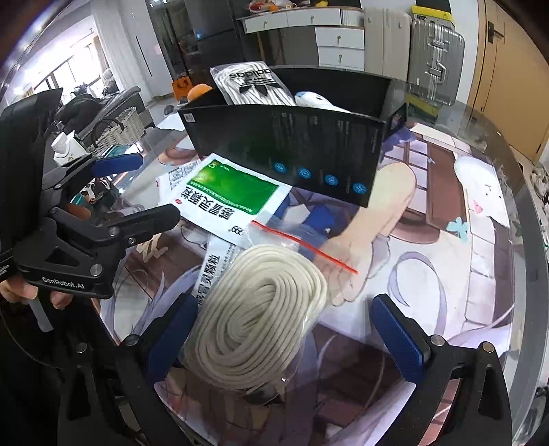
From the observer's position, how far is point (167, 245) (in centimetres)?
16.2

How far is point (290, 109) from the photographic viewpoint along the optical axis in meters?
0.11

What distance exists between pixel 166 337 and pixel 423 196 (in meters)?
0.21

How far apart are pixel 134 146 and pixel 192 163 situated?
0.28m

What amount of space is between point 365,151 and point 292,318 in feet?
0.34

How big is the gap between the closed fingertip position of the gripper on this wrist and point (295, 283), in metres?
0.02

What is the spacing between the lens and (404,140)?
0.20 metres

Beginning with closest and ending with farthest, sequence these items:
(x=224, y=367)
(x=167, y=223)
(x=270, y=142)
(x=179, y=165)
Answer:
1. (x=224, y=367)
2. (x=167, y=223)
3. (x=270, y=142)
4. (x=179, y=165)

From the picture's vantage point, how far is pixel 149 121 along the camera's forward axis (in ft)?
4.24

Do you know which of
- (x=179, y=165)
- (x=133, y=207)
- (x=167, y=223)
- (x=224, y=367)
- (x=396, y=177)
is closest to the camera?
(x=224, y=367)

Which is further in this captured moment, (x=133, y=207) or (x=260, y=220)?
(x=133, y=207)

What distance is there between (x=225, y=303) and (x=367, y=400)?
101 millimetres

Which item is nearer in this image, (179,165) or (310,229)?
(310,229)

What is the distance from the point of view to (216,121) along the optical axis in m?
0.15

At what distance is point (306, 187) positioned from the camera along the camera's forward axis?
6.69 inches

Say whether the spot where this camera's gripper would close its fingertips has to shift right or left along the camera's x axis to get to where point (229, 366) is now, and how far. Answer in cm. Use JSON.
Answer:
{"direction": "left", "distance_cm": 3.1}

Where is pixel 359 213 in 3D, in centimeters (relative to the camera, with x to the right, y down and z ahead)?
(5.7, -1.9, 15.3)

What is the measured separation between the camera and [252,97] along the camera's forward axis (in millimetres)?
160

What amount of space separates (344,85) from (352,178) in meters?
0.12

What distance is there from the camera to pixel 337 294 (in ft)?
0.41

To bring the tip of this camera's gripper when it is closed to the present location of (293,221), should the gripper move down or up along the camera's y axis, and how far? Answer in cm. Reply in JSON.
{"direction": "up", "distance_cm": 4.9}

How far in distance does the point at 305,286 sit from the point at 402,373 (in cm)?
6.9

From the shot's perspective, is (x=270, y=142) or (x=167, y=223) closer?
(x=167, y=223)

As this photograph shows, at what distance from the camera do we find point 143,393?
3.8 cm

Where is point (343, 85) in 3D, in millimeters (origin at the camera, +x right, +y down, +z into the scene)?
(62, -160, 173)

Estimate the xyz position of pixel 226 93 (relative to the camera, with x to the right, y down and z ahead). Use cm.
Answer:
(-5.6, -13.8, 16.1)

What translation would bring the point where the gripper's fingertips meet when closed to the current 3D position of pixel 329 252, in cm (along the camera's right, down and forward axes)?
(2.9, -2.7, 1.0)
